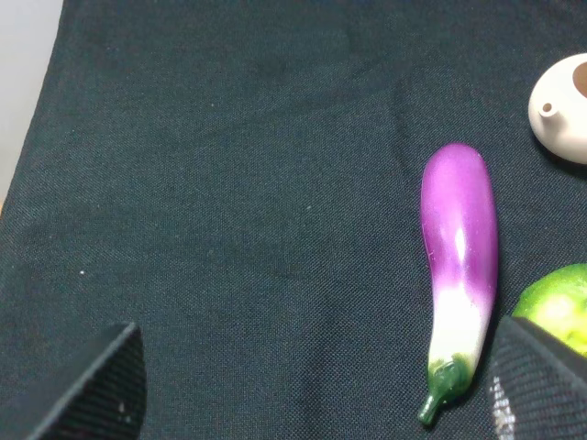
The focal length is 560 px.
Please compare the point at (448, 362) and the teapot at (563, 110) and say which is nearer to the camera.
point at (448, 362)
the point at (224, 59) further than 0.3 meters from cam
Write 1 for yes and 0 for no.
1
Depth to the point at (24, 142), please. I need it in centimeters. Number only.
46.3
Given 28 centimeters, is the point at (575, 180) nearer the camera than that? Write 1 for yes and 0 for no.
0
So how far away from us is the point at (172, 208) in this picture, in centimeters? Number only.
42.5
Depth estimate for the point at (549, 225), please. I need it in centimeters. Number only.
40.9
